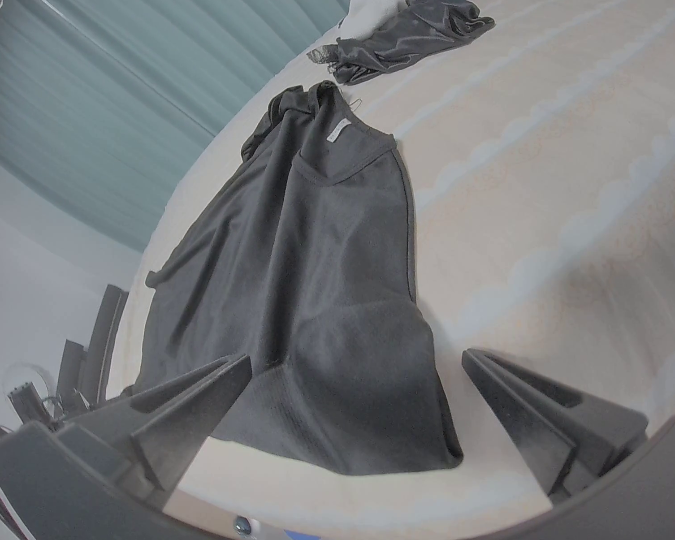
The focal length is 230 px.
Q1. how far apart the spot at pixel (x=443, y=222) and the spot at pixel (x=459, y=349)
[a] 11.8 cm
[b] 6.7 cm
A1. [b] 6.7 cm

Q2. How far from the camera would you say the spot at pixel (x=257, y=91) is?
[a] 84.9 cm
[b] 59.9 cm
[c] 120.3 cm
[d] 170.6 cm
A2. [c] 120.3 cm

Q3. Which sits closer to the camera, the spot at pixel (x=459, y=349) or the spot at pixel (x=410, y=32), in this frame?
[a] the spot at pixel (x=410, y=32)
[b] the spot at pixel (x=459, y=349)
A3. [b] the spot at pixel (x=459, y=349)

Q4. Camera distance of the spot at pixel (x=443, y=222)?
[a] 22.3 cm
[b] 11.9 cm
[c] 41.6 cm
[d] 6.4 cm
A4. [b] 11.9 cm

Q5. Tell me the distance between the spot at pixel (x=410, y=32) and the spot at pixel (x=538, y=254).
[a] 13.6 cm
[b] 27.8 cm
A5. [b] 27.8 cm

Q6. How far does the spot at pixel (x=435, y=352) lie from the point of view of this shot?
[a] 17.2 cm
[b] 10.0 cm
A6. [b] 10.0 cm

